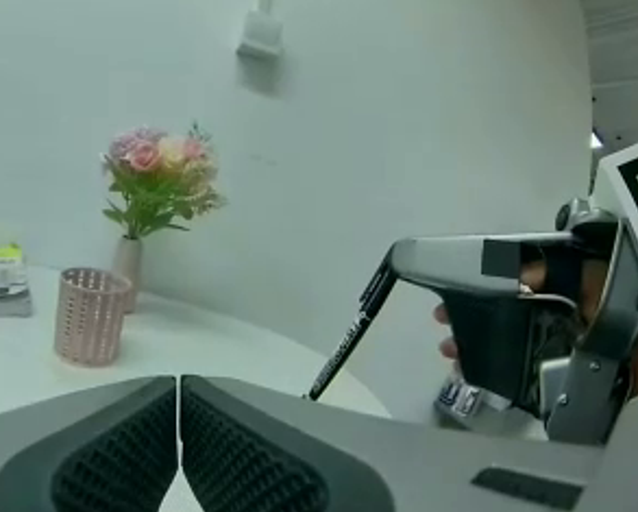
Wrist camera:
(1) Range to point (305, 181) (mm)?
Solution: 786
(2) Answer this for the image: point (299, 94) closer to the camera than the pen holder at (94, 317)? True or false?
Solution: False
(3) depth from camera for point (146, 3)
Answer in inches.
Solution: 19.9
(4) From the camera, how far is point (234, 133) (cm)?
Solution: 67.1
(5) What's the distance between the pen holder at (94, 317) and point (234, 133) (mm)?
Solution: 504
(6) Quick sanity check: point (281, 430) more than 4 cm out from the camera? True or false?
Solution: True
